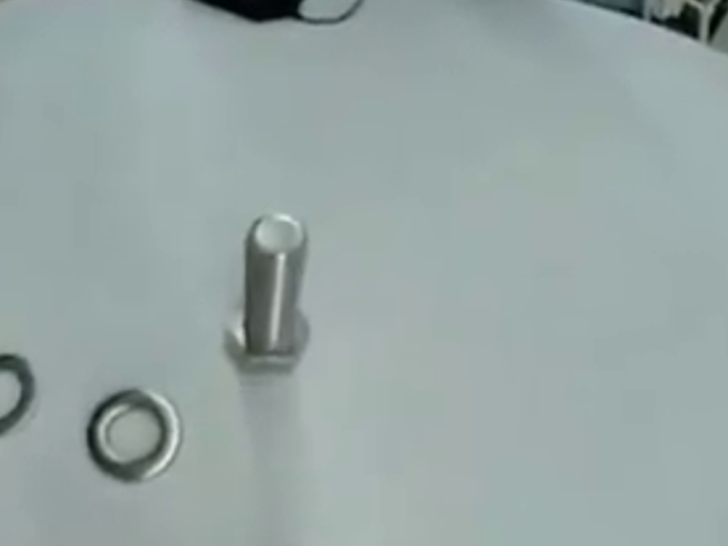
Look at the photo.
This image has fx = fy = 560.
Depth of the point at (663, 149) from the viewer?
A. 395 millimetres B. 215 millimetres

A. 395 millimetres

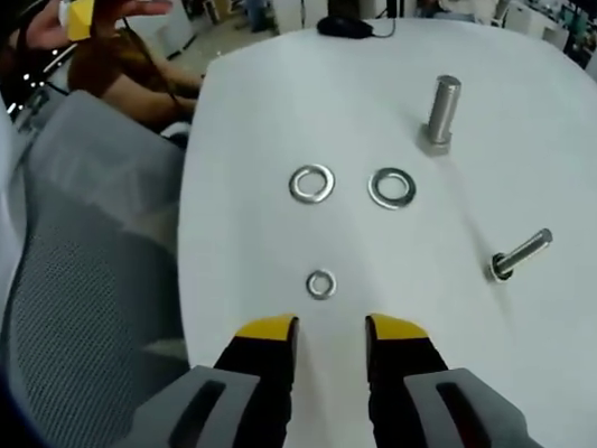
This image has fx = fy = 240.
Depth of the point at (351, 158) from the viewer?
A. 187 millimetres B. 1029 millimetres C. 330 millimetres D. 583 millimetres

A. 187 millimetres

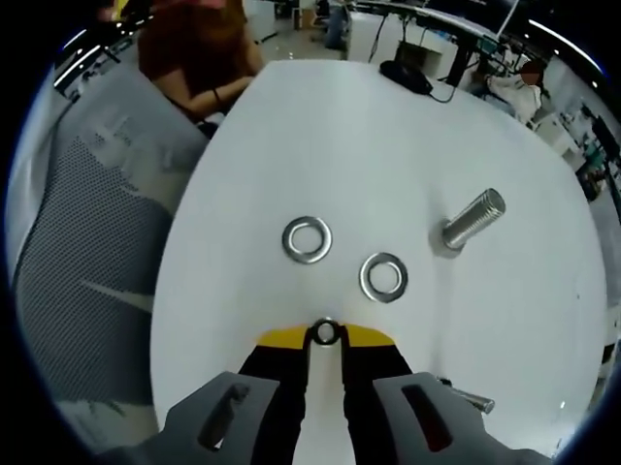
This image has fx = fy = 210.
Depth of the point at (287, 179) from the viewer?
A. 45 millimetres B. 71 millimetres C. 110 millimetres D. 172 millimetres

D. 172 millimetres

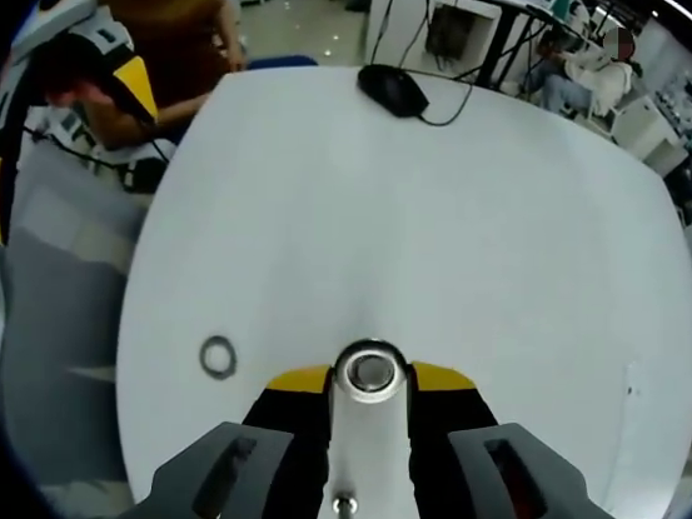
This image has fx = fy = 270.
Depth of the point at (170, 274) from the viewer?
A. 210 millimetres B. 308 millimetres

A. 210 millimetres

